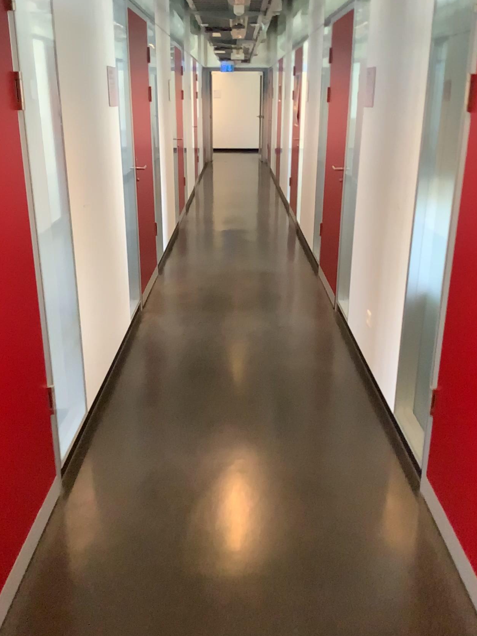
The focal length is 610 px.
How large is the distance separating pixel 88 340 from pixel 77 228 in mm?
595

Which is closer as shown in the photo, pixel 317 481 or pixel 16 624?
pixel 16 624

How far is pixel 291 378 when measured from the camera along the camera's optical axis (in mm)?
3537

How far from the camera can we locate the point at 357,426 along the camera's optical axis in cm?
302

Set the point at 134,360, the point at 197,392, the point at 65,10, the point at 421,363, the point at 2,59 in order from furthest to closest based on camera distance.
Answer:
the point at 134,360 > the point at 197,392 > the point at 421,363 > the point at 65,10 > the point at 2,59

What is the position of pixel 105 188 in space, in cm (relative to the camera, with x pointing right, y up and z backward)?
(-74, 72, -335)

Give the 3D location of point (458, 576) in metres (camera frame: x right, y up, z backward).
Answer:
(0.73, -0.85, -2.05)

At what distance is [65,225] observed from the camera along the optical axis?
8.50ft

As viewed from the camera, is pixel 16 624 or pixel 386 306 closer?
pixel 16 624

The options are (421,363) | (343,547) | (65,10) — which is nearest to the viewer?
(343,547)

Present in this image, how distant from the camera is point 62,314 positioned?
8.50 ft

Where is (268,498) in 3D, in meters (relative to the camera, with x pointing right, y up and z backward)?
(0.12, -0.73, -2.50)

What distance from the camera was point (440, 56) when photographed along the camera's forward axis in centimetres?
241

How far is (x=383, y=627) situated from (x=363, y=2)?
3.36 meters

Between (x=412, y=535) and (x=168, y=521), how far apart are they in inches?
36.1

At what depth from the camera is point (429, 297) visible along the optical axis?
2703mm

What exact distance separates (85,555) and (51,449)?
1.45 ft

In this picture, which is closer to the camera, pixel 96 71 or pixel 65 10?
pixel 65 10

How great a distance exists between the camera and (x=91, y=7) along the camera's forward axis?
3.00 m

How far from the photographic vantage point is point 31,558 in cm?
215

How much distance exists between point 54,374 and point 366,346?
1.88 metres

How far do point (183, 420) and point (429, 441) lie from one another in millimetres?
1290

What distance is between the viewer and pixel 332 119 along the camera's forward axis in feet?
15.4
